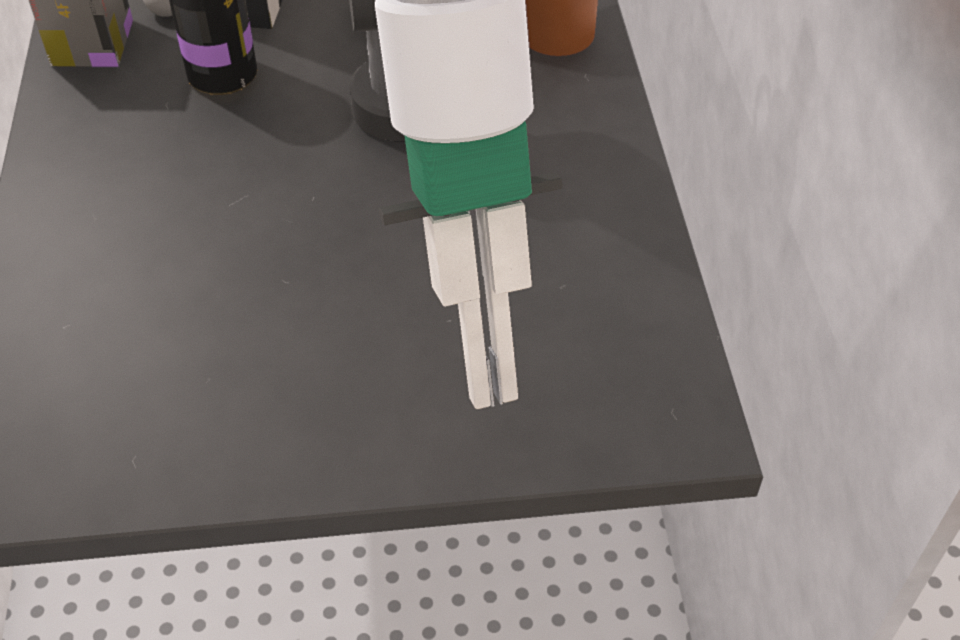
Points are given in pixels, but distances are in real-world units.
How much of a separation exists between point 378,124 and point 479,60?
55.3 centimetres

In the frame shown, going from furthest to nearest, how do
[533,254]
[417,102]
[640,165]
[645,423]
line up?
[640,165] → [533,254] → [645,423] → [417,102]

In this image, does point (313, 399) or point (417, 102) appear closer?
point (417, 102)

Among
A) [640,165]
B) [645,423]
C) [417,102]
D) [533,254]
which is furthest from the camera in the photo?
[640,165]

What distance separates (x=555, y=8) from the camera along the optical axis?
1.110 m

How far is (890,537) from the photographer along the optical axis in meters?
1.004

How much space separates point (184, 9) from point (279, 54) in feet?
0.429

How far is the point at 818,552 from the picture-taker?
118.7 centimetres

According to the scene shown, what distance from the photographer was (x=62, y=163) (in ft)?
3.453

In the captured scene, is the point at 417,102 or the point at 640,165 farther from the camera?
the point at 640,165

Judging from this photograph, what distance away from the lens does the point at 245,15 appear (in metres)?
1.073

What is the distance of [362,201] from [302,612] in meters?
0.966

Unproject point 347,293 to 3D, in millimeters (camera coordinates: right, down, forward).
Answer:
(-106, -21, 955)

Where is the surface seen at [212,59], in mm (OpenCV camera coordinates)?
(-241, -235, 1076)

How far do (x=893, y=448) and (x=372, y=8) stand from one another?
0.559 metres

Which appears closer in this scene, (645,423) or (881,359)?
(645,423)

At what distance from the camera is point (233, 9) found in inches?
41.36

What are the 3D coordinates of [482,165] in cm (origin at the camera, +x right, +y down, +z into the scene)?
(0.1, -7.1, 54.9)

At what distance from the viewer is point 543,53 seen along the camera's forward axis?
1.152 m

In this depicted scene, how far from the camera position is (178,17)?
41.40 inches

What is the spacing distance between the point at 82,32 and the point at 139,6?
4.24 inches

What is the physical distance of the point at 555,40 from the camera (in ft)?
3.731

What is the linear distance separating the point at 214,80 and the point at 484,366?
0.591 m
